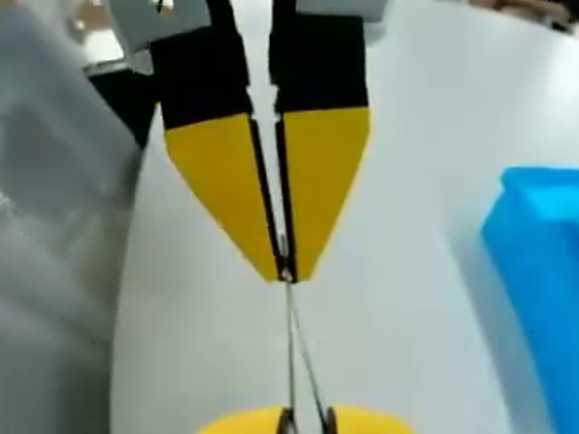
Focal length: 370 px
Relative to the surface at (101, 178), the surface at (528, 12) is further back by 48.9 in.
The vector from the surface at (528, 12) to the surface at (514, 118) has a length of 74.0 in.
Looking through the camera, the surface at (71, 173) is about 8.5 in away.
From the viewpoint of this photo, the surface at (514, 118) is 13.2 in away.
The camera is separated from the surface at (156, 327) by 7.2 in.
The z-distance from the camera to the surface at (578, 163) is 11.8 in.
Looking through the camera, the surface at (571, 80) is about 17.5 in away.
